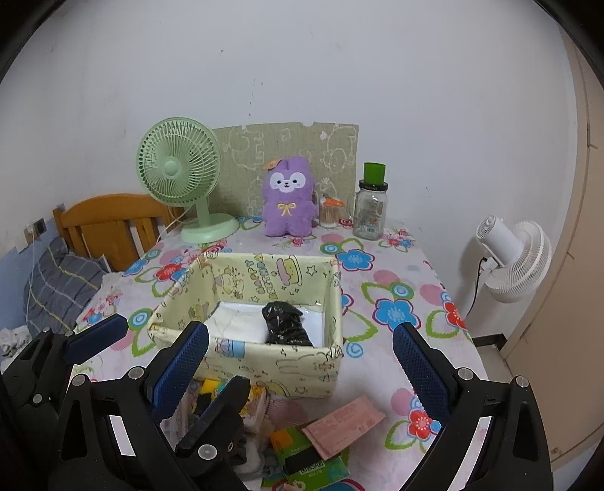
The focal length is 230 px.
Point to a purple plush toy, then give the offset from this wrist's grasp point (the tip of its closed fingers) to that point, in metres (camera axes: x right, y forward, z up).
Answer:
(289,198), offset (-0.028, 0.423, 0.182)

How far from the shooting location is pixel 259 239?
571 mm

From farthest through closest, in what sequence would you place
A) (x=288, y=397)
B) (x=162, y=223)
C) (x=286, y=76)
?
(x=162, y=223)
(x=286, y=76)
(x=288, y=397)

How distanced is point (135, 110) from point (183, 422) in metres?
0.888

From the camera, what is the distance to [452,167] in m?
0.564

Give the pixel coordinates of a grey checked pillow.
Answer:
(60, 283)

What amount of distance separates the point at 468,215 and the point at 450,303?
18.43 inches

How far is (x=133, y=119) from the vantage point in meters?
0.542

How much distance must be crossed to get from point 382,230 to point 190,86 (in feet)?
2.299

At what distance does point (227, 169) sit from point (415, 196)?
0.576 meters

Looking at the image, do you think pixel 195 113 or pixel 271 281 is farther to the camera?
pixel 195 113

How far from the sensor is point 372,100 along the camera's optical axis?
50.5 cm

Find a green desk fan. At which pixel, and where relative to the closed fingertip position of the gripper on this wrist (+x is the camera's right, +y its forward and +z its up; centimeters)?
[181, 178], offset (-25.7, 30.6, 21.1)

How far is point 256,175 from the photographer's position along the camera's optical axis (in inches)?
25.45

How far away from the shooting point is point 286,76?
0.489 metres

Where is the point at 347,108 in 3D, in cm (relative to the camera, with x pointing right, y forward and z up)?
(12.7, 52.6, 40.7)

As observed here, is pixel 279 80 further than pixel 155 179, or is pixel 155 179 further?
pixel 279 80

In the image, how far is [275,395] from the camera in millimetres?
232

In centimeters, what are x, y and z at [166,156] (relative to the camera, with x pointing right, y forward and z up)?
(-28.6, 40.3, 21.7)

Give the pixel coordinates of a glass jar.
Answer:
[370,212]

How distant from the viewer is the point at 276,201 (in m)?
0.558

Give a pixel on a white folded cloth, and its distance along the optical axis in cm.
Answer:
(234, 321), 29.2 cm
